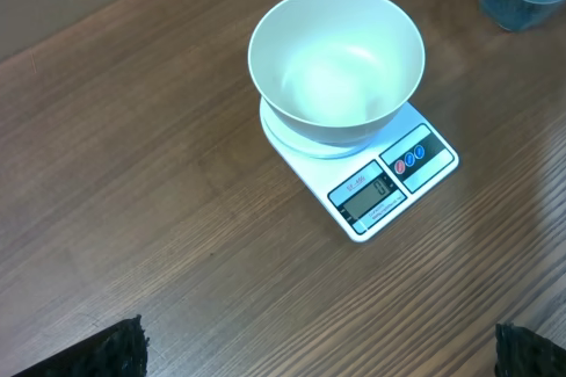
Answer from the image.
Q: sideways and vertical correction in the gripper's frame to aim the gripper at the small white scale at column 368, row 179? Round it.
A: The sideways and vertical offset from the gripper's axis to the small white scale at column 368, row 179 is 4 cm right and 7 cm down.
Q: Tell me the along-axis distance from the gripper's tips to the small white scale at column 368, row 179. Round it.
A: The small white scale at column 368, row 179: 30 cm.
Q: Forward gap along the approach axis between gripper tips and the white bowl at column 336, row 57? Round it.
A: Approximately 38 cm.
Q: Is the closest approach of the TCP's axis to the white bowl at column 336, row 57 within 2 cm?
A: no
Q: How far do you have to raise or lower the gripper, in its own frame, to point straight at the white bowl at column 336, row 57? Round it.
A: In the tool frame, the vertical correction needed to align with the white bowl at column 336, row 57 is 4 cm up.
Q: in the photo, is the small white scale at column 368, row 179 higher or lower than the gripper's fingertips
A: In the photo, the small white scale at column 368, row 179 appears higher than the gripper's fingertips.
